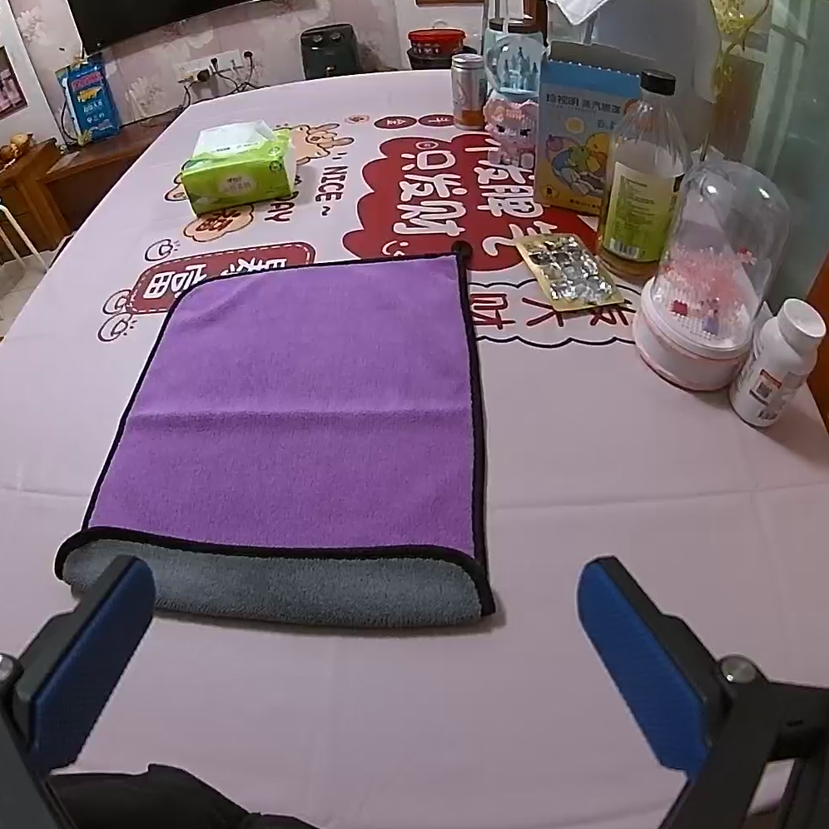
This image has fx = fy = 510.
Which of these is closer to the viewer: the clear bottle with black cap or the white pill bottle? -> the white pill bottle
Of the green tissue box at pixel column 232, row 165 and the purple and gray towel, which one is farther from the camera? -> the green tissue box
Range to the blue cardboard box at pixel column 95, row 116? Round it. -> 1.98 m
